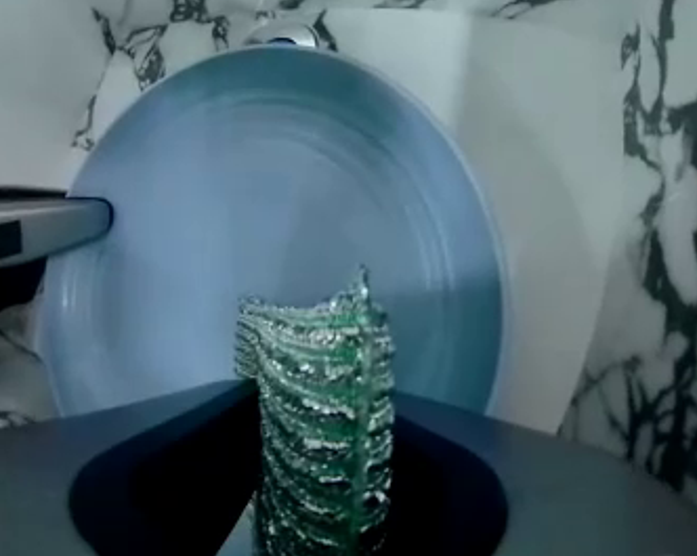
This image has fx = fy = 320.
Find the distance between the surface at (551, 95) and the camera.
126 mm
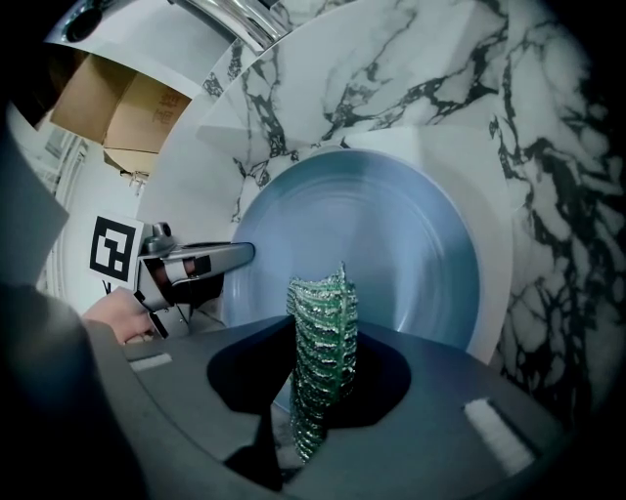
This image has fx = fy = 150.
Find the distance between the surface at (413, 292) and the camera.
96 mm
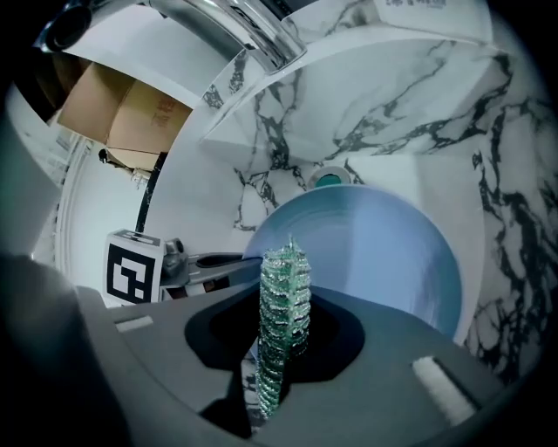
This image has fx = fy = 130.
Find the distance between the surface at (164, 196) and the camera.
172 mm
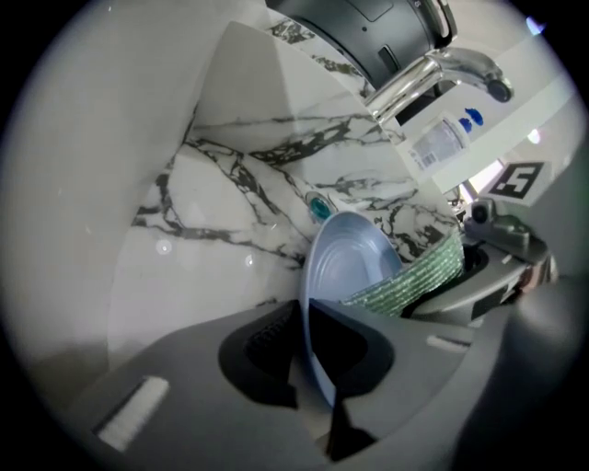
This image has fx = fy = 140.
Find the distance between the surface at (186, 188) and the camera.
97 mm
